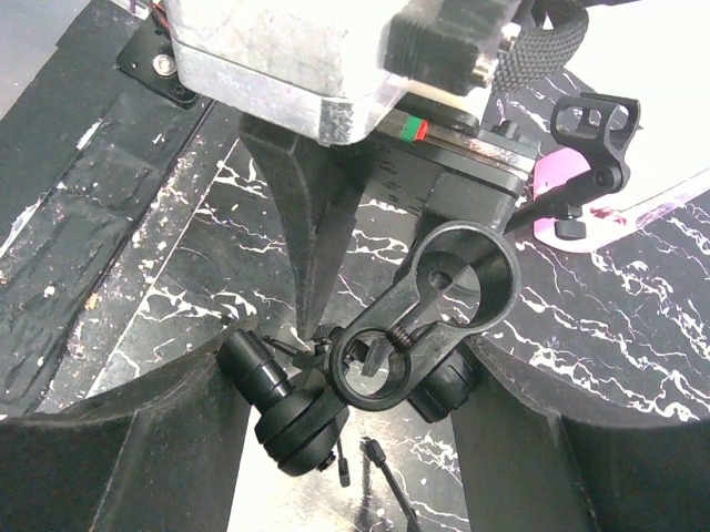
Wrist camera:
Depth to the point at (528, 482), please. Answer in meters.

That's 0.076 m.

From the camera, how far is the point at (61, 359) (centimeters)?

The point at (61, 359) sits about 32.0 cm away.

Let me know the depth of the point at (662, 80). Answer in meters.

About 0.615 m.

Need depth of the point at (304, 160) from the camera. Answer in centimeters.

The camera is 13.9 cm from the point at (304, 160).

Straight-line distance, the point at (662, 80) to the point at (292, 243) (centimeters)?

About 69.1 cm.

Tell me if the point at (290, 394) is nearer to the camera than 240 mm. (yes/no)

yes

